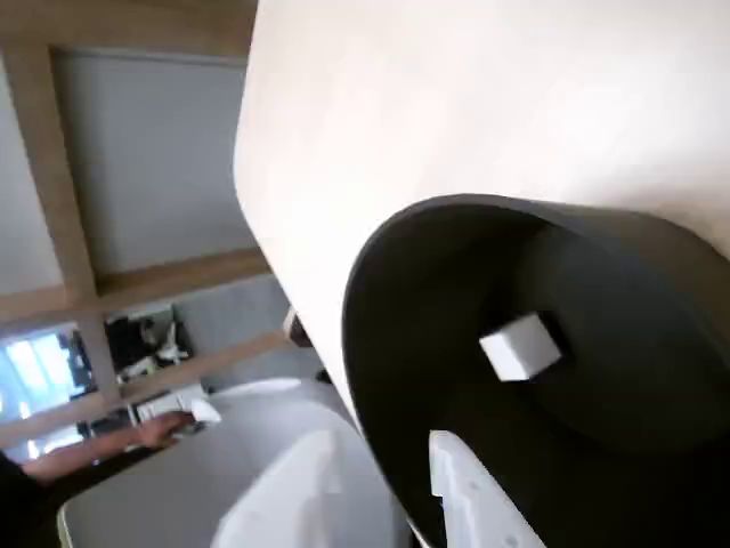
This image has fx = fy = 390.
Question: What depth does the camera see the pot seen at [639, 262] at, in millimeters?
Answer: About 72 millimeters from the camera.

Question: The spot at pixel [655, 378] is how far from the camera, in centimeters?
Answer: I'd say 16.2 centimeters.

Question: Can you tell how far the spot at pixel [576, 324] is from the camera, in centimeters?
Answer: About 18.1 centimeters from the camera.

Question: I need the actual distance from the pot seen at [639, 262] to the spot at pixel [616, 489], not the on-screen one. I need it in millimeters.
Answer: approx 141 millimeters

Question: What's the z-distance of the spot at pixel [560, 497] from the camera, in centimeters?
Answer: Around 17.3 centimeters.

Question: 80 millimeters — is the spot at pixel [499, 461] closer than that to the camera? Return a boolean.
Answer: false

